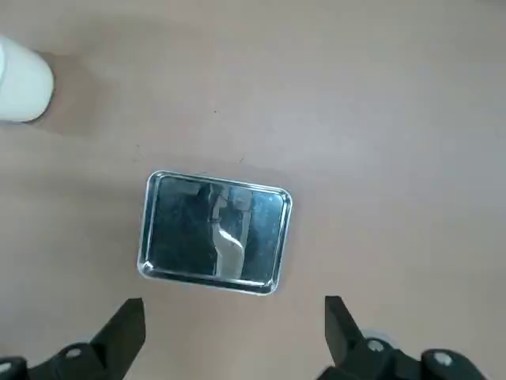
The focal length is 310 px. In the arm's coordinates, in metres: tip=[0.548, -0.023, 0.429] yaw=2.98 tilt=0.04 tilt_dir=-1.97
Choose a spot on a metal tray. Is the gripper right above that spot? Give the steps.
Metal tray: at (213, 231)
Spot straight below the gripper: (248, 204)
Offset right in the image ≈ -0.064 m
Offset up in the image ≈ -0.052 m
Image right, in the arm's axes = (cos(yaw), sin(yaw)) = (cos(2.98), sin(2.98)) = (-0.987, 0.161)
Image up, in the arm's axes = (-sin(yaw), cos(yaw)) = (-0.161, -0.987)
Move = offset right · image right + offset up · image up = -0.064 · (-0.987, 0.161) + (-0.052) · (-0.161, -0.987) = (0.072, 0.041) m
Goal = tip + move = (0.548, -0.023) + (0.072, 0.041) = (0.620, 0.018) m
Distance to move = √(0.072² + 0.041²) = 0.083 m
Lined up (within 0.02 m)? 0.083 ≥ 0.02, so no
